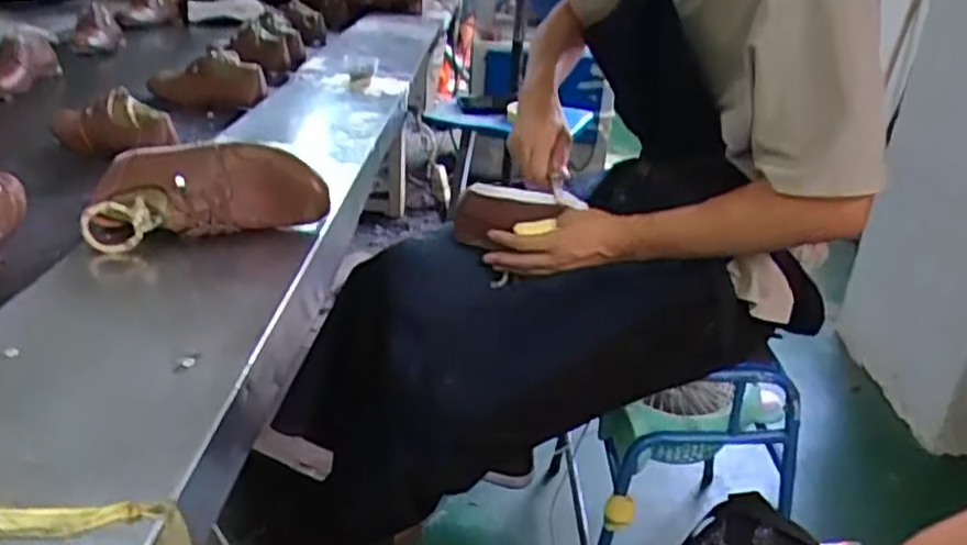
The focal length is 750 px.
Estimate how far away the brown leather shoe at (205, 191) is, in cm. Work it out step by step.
Edges: (80, 222), (327, 184)
Physical size across the view: about 26.2 cm
Apparent size = sqrt((327 - 80)^2 + (222 - 184)^2) = 250 px
Depth = focal length * physical size / apparent size = 750 * 26.2 / 250 = 78.6 cm
